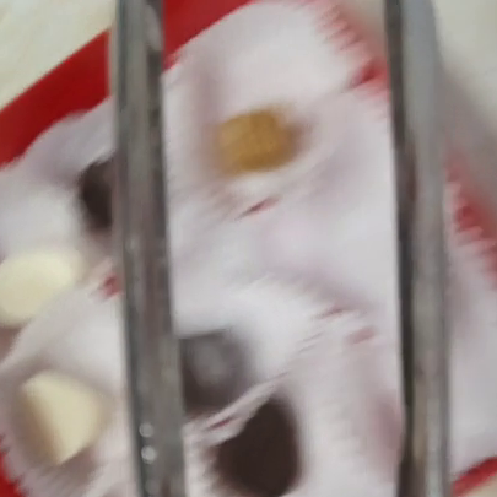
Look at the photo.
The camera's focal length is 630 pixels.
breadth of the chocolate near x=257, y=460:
0.029 m.
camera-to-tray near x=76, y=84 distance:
0.208 m.
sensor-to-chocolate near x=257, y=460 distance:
0.204 m.
